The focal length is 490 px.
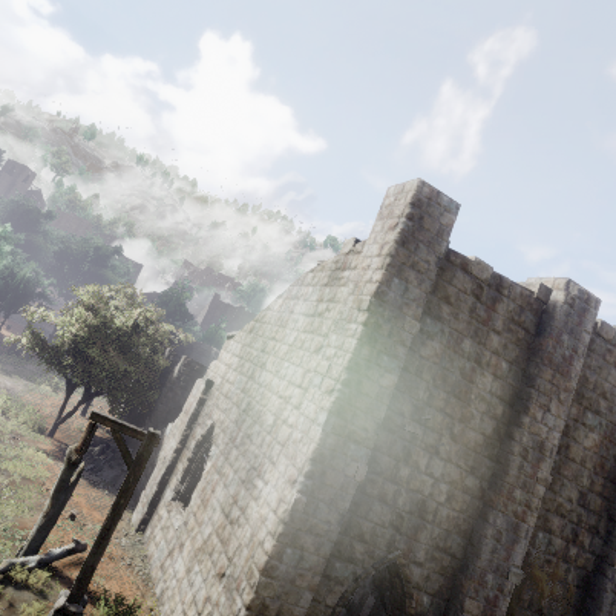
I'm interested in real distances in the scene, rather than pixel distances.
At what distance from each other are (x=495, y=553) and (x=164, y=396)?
1593cm

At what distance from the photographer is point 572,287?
43.0 feet

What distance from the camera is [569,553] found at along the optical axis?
13.9m

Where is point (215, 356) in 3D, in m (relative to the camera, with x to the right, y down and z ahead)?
(-7.49, 3.65, 39.23)

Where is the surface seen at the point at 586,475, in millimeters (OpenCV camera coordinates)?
(7308, 4331, 14091)

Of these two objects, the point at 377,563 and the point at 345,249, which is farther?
the point at 345,249

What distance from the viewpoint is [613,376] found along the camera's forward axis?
14.4 metres

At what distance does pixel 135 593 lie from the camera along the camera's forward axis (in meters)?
14.4

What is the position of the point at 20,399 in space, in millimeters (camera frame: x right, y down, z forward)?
(-16624, 5143, 27863)

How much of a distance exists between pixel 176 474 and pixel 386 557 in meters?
9.23

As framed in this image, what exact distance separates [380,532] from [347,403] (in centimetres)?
320

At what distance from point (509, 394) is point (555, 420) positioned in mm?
1280

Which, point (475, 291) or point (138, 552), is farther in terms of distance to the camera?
point (138, 552)

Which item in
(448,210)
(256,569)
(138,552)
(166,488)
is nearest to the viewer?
(256,569)

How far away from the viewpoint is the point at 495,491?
41.2 feet

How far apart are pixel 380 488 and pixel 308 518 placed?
1978 mm

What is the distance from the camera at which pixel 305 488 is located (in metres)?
10.4

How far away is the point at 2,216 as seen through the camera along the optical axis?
173 feet

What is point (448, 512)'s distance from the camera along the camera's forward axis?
40.6 feet

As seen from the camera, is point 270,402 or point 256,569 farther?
point 270,402

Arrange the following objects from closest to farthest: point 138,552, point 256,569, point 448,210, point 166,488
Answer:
point 256,569 < point 448,210 < point 138,552 < point 166,488

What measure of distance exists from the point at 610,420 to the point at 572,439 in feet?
4.82

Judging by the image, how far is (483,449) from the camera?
500 inches
